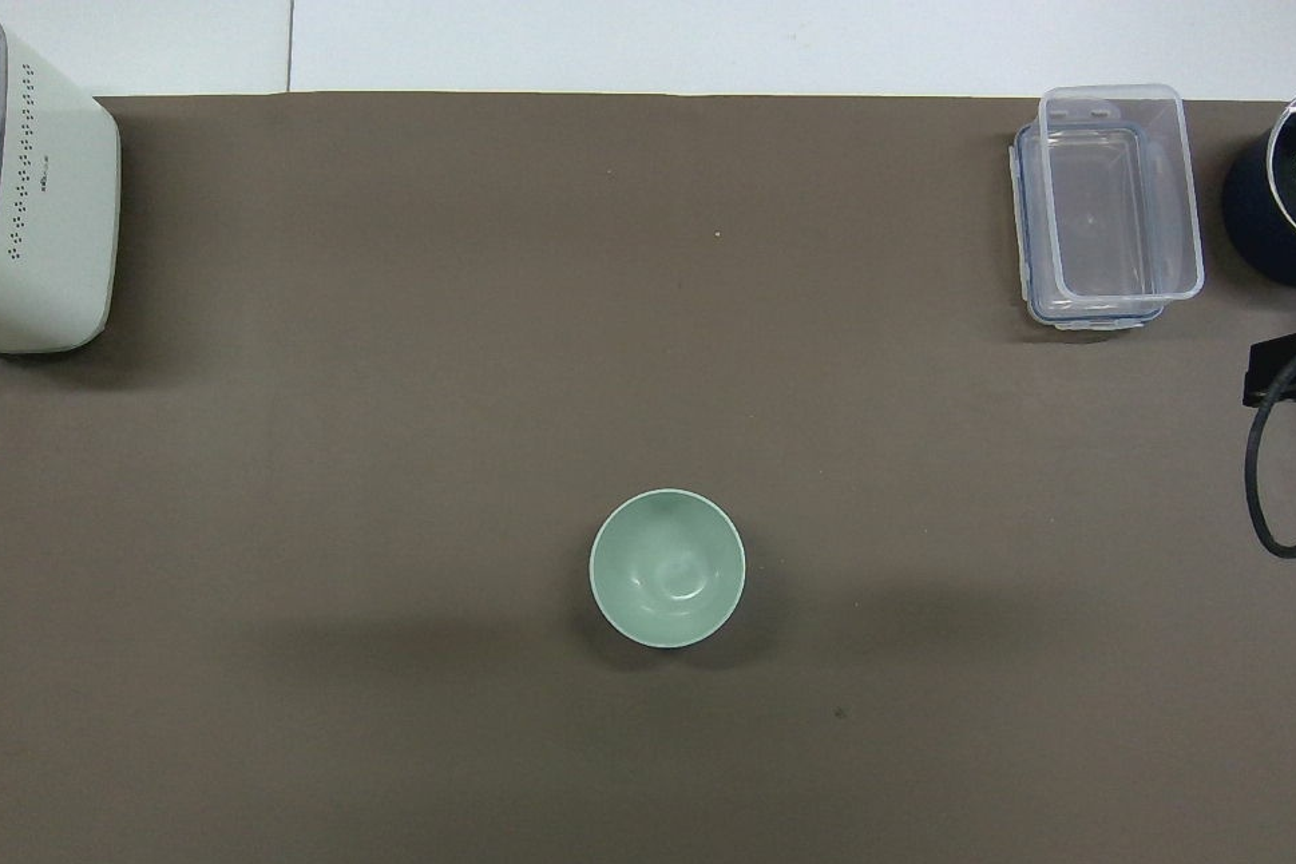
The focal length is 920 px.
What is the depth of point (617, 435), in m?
0.868
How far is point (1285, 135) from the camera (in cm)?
83.0
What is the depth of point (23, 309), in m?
0.764
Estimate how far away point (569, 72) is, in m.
0.908
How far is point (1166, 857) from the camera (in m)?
0.816
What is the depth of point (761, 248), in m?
0.888
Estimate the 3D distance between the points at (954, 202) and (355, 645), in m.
0.706
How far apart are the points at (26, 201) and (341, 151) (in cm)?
26.9
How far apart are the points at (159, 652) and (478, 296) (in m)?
0.441
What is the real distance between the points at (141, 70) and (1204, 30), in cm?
106.3
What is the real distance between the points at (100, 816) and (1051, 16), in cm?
117.6
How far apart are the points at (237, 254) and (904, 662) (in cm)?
74.2
